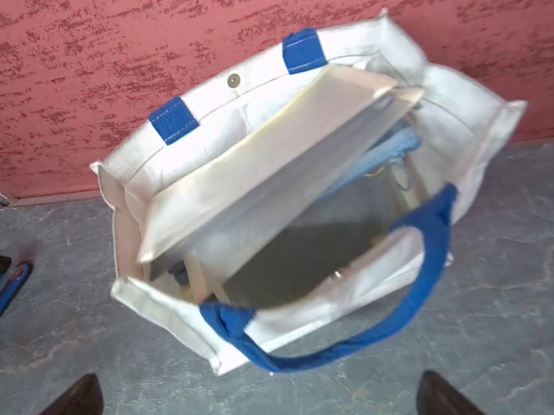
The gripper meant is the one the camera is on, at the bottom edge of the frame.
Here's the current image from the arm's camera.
Query: How far are the tips of the gripper jaws from the pouch @ <392, 150>?
Result: Around 197 mm, I'd say.
